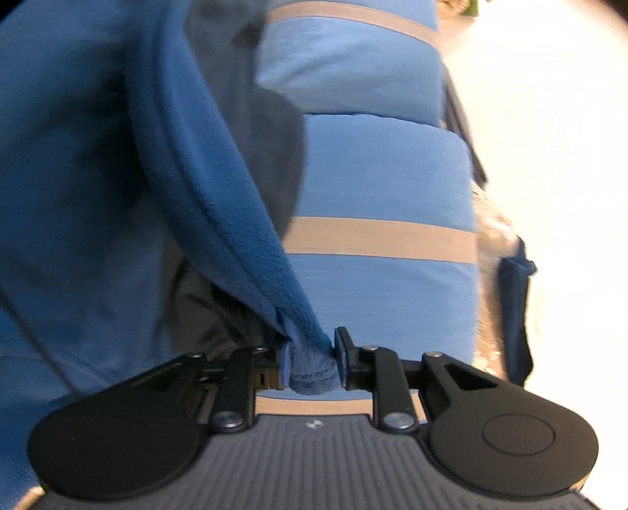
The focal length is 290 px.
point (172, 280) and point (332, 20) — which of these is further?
point (332, 20)

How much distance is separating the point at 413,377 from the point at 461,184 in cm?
35.7

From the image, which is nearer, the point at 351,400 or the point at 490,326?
the point at 351,400

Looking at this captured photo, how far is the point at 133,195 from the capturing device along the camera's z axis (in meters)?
0.181

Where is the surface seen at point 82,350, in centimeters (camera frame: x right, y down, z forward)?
(-14.7, 5.5, 13.9)

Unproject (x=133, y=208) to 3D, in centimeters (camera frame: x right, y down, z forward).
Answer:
(-13.0, -4.1, 18.4)

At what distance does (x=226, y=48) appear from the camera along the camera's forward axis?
0.777ft

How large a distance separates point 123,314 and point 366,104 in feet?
1.276

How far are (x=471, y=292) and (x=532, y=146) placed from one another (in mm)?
560

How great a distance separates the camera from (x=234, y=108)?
269mm

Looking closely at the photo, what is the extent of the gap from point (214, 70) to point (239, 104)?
0.164 ft

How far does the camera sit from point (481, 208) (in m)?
0.446

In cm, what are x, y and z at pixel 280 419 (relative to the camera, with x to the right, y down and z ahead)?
(-0.7, 3.4, 5.7)

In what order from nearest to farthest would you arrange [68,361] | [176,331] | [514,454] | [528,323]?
1. [514,454]
2. [68,361]
3. [176,331]
4. [528,323]

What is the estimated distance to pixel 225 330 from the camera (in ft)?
0.828

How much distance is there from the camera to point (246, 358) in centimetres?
8.6

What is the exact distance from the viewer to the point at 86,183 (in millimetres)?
139

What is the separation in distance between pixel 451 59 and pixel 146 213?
0.897 m

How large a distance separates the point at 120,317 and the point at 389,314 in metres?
0.272

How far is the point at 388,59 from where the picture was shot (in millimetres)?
346

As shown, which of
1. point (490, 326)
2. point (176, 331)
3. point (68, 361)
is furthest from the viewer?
point (490, 326)

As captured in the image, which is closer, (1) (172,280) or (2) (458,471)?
(2) (458,471)

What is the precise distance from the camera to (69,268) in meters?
0.135
